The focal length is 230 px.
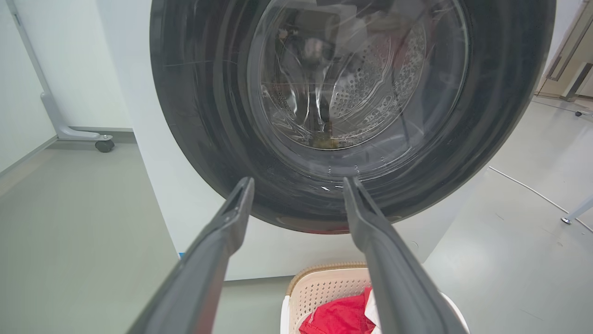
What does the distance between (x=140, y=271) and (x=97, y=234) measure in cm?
20.6

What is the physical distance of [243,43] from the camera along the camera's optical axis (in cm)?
24.9

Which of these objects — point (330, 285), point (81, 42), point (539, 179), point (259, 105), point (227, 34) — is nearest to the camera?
point (227, 34)

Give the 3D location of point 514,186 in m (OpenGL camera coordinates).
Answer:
(1.115, -0.043, -1.129)

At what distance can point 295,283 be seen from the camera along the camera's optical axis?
423 millimetres

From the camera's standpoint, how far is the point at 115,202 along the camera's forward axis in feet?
2.45

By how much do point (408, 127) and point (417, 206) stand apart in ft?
0.46

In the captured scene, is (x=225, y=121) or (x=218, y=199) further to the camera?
(x=218, y=199)

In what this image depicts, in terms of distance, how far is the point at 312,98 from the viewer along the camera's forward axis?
13.60 inches

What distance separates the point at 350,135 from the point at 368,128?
0.03 metres

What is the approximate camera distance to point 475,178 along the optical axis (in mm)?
428

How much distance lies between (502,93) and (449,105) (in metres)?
0.07

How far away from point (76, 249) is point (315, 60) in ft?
2.55

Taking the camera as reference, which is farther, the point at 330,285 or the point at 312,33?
the point at 330,285

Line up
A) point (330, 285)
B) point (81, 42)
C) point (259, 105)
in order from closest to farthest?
point (259, 105), point (330, 285), point (81, 42)

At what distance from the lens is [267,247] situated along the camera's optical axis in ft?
1.58

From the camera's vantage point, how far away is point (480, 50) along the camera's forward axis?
28.2cm

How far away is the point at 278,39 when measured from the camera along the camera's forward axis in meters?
0.27

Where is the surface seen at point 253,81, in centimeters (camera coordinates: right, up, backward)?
(-5.7, 12.3, -28.7)

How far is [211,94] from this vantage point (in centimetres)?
27.0

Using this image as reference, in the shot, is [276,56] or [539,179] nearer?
[276,56]

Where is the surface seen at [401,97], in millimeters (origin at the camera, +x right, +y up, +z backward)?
(167, 130, -360)

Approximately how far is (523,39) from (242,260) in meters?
0.59
